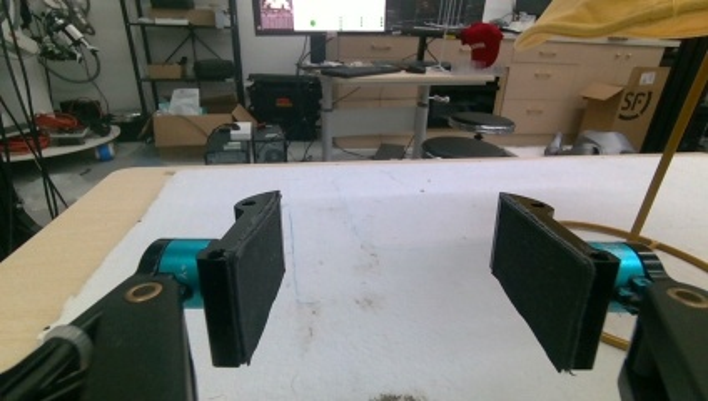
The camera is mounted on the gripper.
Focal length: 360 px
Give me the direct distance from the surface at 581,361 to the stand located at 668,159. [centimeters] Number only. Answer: 21.8
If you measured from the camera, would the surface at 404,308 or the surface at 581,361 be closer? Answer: surface at 581,361
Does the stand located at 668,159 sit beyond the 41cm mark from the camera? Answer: no
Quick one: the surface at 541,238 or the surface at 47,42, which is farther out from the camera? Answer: surface at 47,42
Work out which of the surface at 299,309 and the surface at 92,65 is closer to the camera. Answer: surface at 299,309
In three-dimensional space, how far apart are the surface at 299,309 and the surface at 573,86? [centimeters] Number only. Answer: 329.4
